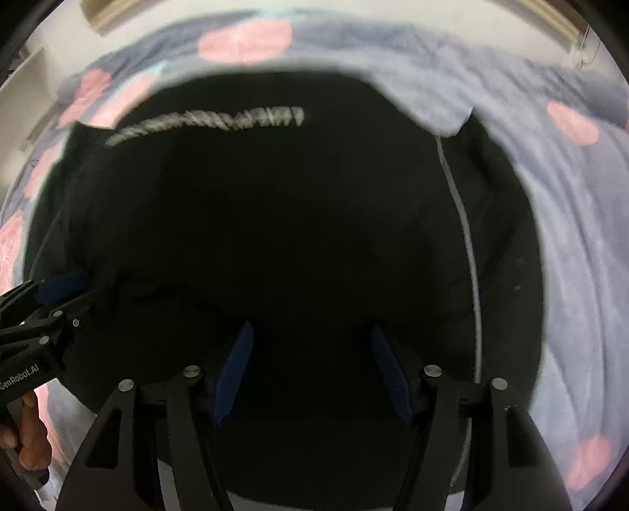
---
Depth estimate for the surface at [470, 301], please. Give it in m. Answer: roughly 0.126 m
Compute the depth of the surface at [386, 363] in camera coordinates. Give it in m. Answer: roughly 0.096 m
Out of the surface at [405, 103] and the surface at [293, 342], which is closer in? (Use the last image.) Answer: the surface at [293, 342]
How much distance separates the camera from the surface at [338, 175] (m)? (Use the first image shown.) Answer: roughly 0.153 m
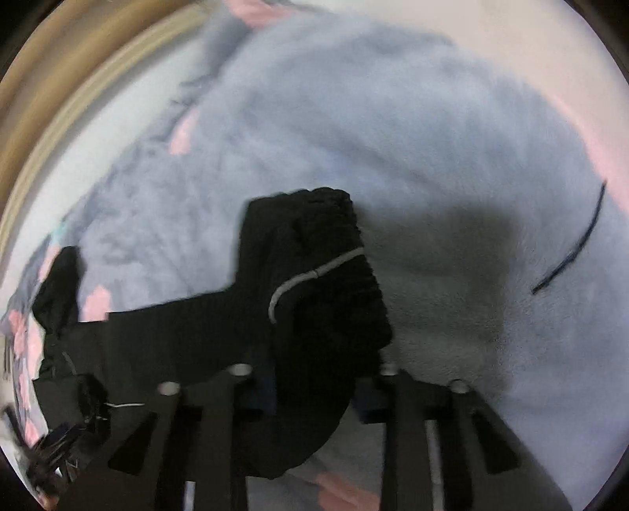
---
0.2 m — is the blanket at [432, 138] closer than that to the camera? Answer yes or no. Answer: yes
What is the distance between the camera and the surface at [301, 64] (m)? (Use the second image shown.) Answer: roughly 0.165 m
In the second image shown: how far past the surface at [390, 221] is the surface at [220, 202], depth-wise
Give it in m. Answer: roughly 0.112 m
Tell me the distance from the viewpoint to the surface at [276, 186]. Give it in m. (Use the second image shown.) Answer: roughly 0.183 m
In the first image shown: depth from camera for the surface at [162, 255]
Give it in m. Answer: roughly 0.128 m
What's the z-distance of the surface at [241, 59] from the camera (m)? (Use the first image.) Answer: roughly 0.298 m
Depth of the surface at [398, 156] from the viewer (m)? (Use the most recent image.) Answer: roughly 0.120 m
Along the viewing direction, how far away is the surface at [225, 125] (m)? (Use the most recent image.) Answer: roughly 0.233 m
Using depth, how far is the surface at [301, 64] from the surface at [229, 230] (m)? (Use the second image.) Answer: roughly 0.179 m
